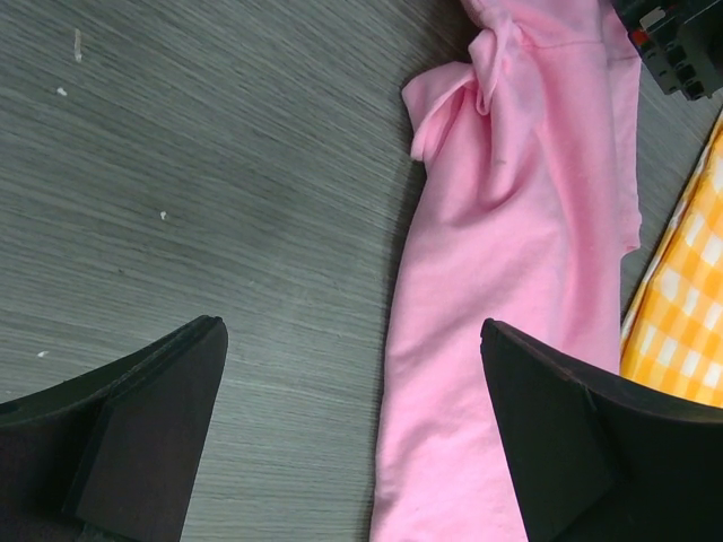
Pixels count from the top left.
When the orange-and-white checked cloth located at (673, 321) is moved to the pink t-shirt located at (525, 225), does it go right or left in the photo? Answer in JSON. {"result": "left"}
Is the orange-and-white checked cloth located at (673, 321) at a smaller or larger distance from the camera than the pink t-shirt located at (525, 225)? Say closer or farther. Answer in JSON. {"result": "farther"}
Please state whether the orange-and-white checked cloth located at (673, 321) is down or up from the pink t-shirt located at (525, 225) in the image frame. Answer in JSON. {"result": "down"}
